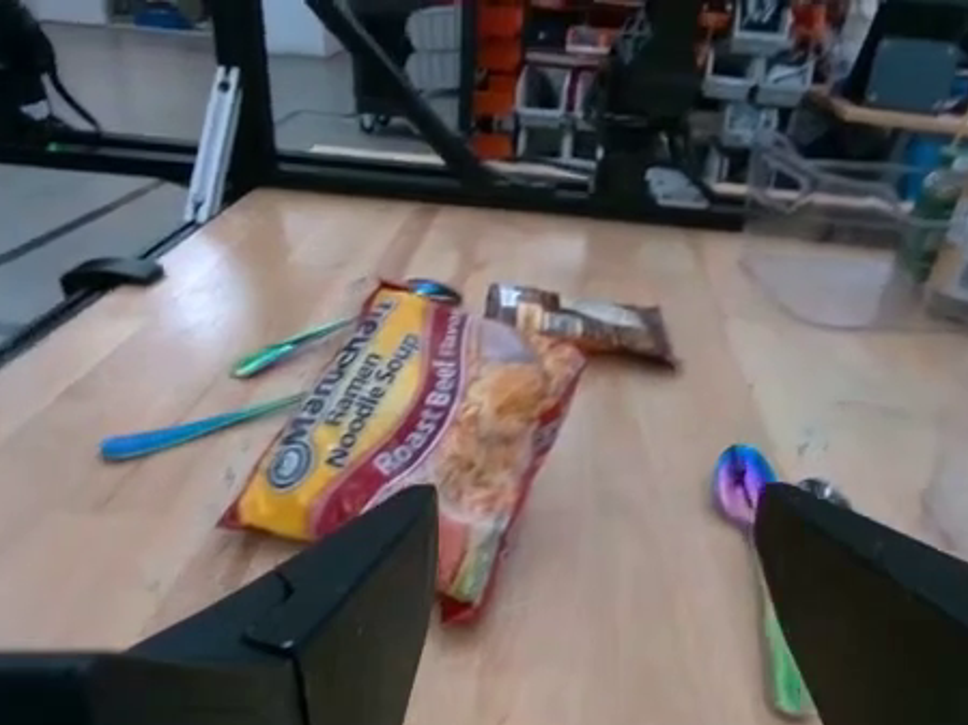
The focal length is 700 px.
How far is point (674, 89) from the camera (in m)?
0.61
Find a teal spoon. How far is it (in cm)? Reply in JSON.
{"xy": [121, 448], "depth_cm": 31.7}
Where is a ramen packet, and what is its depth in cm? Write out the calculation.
Location: (435, 401)
Edge pixels: (309, 396), (528, 491)
Span in pixels = √((528 − 309)² + (491 − 396)²) = 239 px
Actual span ≈ 9.9 cm
Distance = focal length × actual span / span in pixels = 700 × 9.9 / 239 = 29.0 cm
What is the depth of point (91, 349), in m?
0.40
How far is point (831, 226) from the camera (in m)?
0.49
